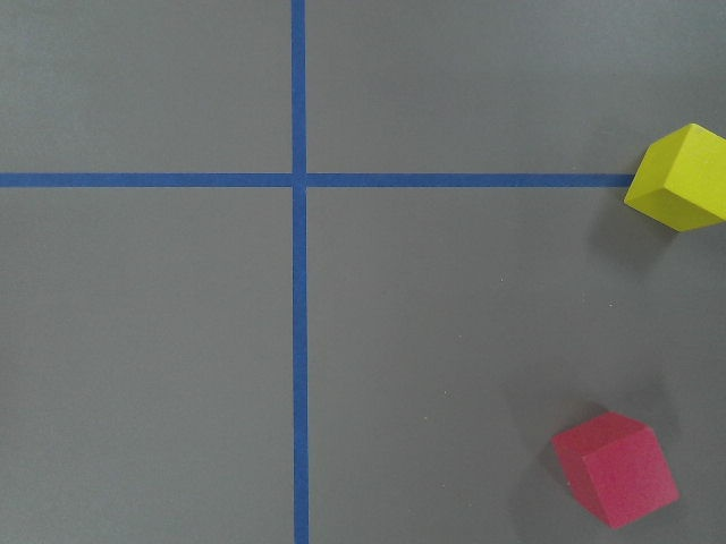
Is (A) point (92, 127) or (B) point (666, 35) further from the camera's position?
(B) point (666, 35)

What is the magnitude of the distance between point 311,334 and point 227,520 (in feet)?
0.463

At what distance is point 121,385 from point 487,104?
332mm

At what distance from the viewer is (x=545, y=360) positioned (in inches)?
15.15

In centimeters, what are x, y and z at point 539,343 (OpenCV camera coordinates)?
(12.9, 5.1, 38.5)

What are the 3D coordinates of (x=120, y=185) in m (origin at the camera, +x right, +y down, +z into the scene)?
(-0.172, -0.063, 0.374)

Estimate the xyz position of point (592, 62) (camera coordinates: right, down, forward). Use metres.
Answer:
(0.174, -0.161, 0.399)

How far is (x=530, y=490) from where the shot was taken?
14.93 inches

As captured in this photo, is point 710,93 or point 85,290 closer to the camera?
point 85,290

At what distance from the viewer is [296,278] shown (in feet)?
1.239

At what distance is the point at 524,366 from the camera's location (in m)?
0.384

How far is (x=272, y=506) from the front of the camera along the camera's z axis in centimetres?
36.8

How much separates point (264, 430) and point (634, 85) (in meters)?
0.376

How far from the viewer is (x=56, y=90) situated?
0.375 metres

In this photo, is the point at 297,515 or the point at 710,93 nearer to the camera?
the point at 297,515

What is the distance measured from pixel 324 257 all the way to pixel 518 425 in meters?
0.186

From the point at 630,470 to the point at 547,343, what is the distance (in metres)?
0.097

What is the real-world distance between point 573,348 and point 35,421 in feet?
1.259

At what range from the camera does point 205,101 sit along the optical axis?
381 millimetres

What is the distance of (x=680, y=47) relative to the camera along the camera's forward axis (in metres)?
0.404

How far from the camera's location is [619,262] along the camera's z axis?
0.392m
